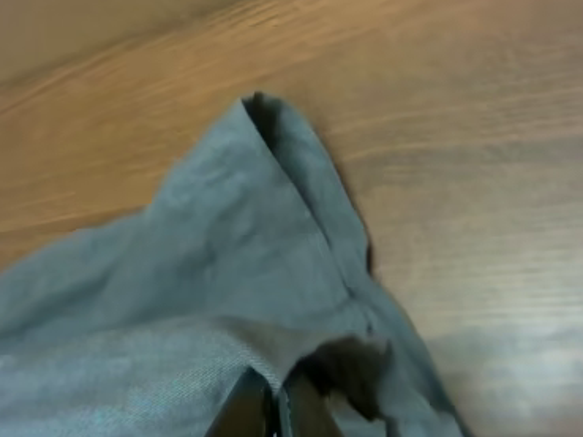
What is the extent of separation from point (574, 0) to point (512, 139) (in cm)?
8.8

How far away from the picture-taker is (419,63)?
1.017ft

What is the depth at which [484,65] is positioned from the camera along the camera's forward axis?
0.956 feet

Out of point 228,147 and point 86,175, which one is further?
point 86,175

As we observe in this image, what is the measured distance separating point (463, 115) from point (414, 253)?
83mm

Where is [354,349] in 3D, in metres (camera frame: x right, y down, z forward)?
(0.031, 0.064, 0.253)

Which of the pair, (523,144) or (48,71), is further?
(48,71)

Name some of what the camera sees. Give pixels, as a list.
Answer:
- grey fabric (136,344)

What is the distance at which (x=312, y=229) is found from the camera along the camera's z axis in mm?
294

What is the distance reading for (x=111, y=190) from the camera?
0.386m

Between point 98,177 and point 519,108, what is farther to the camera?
point 98,177

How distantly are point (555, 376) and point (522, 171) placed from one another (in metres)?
0.099

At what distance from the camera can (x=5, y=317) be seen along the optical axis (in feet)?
1.198

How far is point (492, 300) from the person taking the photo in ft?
0.817

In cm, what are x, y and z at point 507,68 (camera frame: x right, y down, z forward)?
(12.0, -8.3, 28.5)

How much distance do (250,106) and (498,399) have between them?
0.217 m

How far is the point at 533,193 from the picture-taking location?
10.13 inches

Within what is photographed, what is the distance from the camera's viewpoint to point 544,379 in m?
0.229
